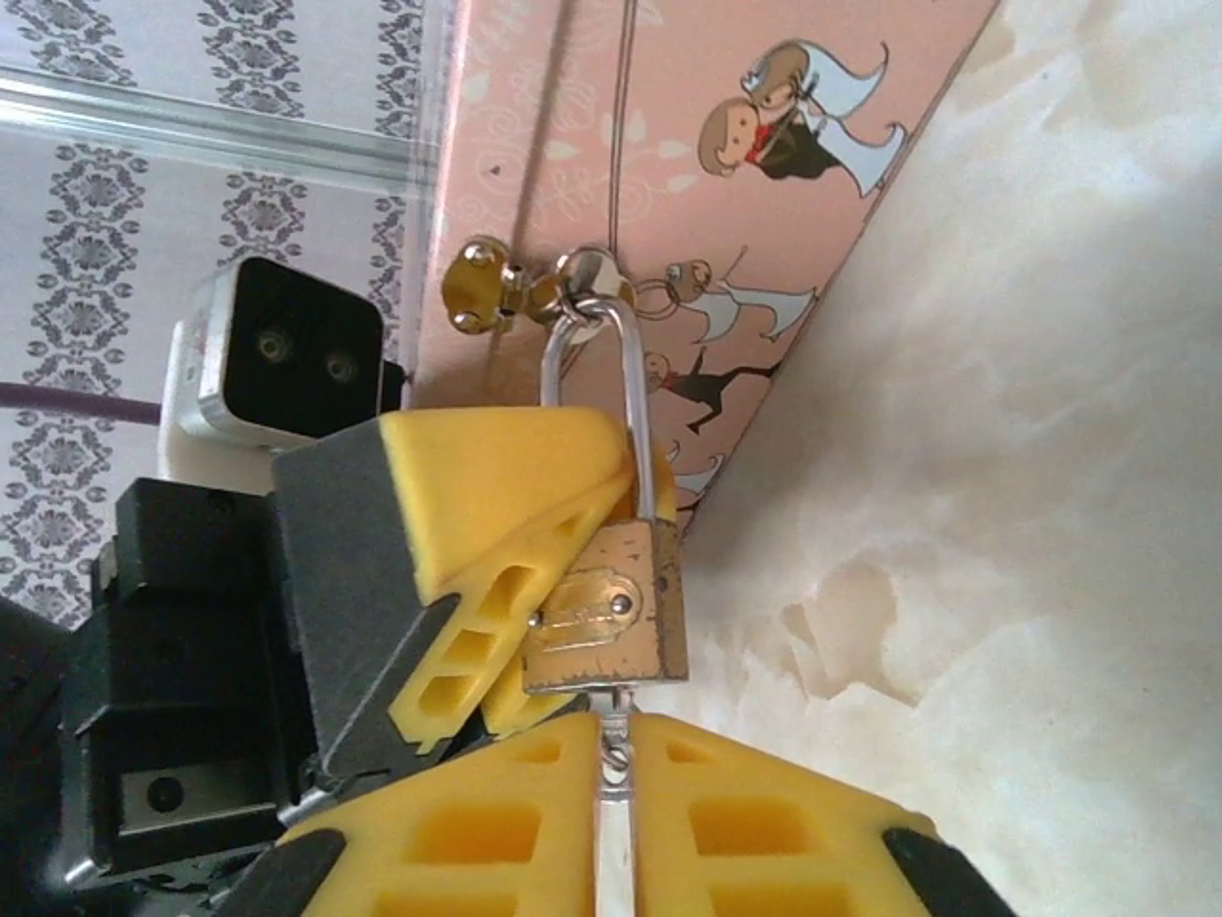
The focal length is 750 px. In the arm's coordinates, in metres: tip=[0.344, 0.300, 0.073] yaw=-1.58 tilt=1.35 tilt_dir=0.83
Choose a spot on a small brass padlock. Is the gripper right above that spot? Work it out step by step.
Small brass padlock: pixel (608, 608)
Where the gripper would land: (1016, 732)
Error right in the picture ≈ -0.021 m
Error up in the picture ≈ 0.020 m
Picture right, in the arm's axes = (cos(yaw), sin(yaw)) = (cos(-1.58), sin(-1.58)) = (-0.009, -1.000)
Picture up, in the arm's axes = (-sin(yaw), cos(yaw)) = (1.000, -0.009)
Move = error right × picture right + error up × picture up = -0.021 × (-0.009, -1.000) + 0.020 × (1.000, -0.009) = (0.020, 0.021) m
Goal = tip + move = (0.344, 0.300) + (0.020, 0.021) = (0.364, 0.321) m
Distance to move = √(0.020² + 0.021²) = 0.029 m
Lined up (within 0.02 m)? 0.029 ≥ 0.02, so no
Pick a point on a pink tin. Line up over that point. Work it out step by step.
Pink tin: pixel (764, 172)
Where the gripper would land: (1016, 732)
Error right in the picture ≈ -0.011 m
Error up in the picture ≈ 0.098 m
Picture right, in the arm's axes = (cos(yaw), sin(yaw)) = (cos(-1.58), sin(-1.58)) = (-0.009, -1.000)
Picture up, in the arm's axes = (-sin(yaw), cos(yaw)) = (1.000, -0.009)
Move = error right × picture right + error up × picture up = -0.011 × (-0.009, -1.000) + 0.098 × (1.000, -0.009) = (0.098, 0.010) m
Goal = tip + move = (0.344, 0.300) + (0.098, 0.010) = (0.442, 0.310) m
Distance to move = √(0.098² + 0.010²) = 0.099 m
Lined up before moving (within 0.02 m)? 0.099 ≥ 0.02, so no
